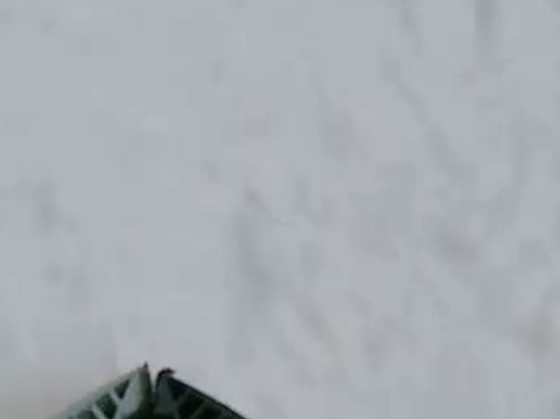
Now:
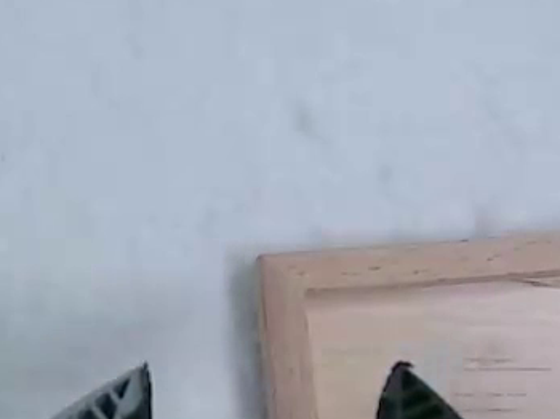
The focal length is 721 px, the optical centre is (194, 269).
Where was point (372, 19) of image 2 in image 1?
out of view
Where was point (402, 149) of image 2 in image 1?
out of view
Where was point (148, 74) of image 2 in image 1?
out of view
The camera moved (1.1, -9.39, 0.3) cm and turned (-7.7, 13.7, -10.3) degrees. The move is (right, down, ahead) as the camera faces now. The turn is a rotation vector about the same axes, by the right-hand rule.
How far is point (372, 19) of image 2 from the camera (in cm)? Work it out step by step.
Same point in image 1: out of view, so can't triangulate
Depth ≈ 19.6 cm
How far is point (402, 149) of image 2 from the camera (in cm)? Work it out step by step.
Same point in image 1: out of view, so can't triangulate
Depth ≈ 18.9 cm
